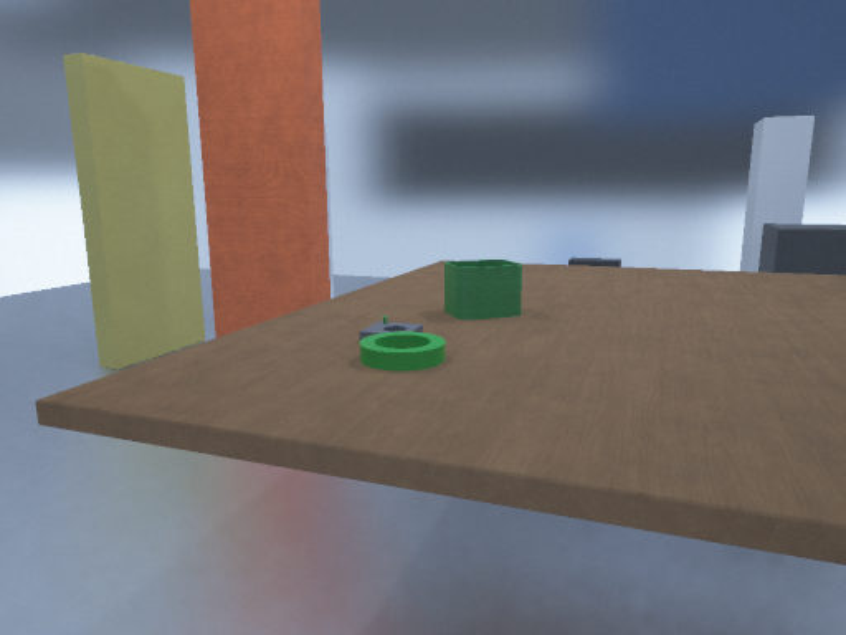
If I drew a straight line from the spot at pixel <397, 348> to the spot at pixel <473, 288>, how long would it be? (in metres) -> 0.247
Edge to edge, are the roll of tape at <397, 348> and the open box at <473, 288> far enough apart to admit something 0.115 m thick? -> Yes
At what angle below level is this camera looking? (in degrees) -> 12
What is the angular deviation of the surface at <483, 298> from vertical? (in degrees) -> 0
